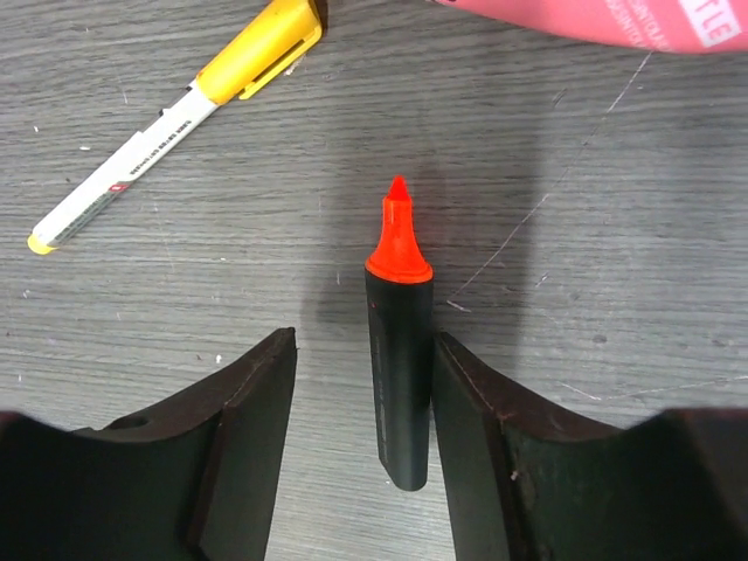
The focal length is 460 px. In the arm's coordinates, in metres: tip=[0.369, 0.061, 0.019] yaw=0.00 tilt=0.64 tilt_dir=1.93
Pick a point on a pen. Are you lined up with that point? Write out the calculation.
Pen: at (399, 274)
Going straight down, the gripper lands at: (368, 331)
Error right in the image ≈ 0.016 m
Error up in the image ≈ 0.027 m
Image right, in the arm's axes = (cos(yaw), sin(yaw)) = (cos(0.00), sin(0.00)) = (1.000, 0.000)
Image up, in the arm's axes = (-sin(yaw), cos(yaw)) = (0.000, 1.000)
Move = error right · image right + error up · image up = 0.016 · (1.000, 0.000) + 0.027 · (0.000, 1.000) = (0.016, 0.027) m
New position = tip + move = (0.369, 0.061) + (0.016, 0.027) = (0.385, 0.088) m
Length of the move = √(0.016² + 0.027²) = 0.031 m
Lined up (within 0.02 m)? 0.031 ≥ 0.02, so no
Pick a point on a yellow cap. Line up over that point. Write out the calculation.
Yellow cap: at (284, 32)
Going straight down, the gripper lands at: (368, 331)
Error right in the image ≈ -0.018 m
Error up in the image ≈ 0.091 m
Image right, in the arm's axes = (cos(yaw), sin(yaw)) = (cos(0.00), sin(0.00)) = (1.000, 0.000)
Image up, in the arm's axes = (-sin(yaw), cos(yaw)) = (0.000, 1.000)
Move = error right · image right + error up · image up = -0.018 · (1.000, 0.000) + 0.091 · (0.000, 1.000) = (-0.018, 0.091) m
New position = tip + move = (0.369, 0.061) + (-0.018, 0.091) = (0.351, 0.152) m
Length of the move = √((-0.018)² + 0.091²) = 0.093 m
Lined up to begin with (within 0.02 m)? 0.093 ≥ 0.02, so no
